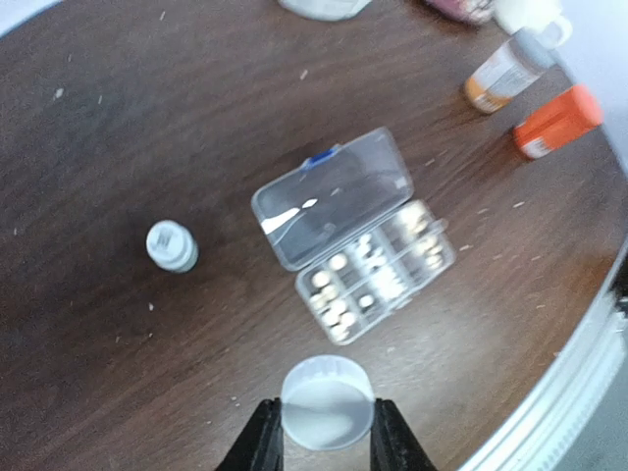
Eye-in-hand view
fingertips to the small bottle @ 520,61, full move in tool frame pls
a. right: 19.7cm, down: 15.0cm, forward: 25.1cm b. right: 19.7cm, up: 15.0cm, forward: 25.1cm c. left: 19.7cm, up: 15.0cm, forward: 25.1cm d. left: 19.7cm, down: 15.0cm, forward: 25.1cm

b.

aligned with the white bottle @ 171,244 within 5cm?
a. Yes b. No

b.

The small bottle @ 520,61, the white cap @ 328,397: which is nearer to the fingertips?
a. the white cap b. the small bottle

a.

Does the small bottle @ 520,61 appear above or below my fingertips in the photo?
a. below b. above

b.

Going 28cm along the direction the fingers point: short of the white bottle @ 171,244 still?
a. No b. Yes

a.

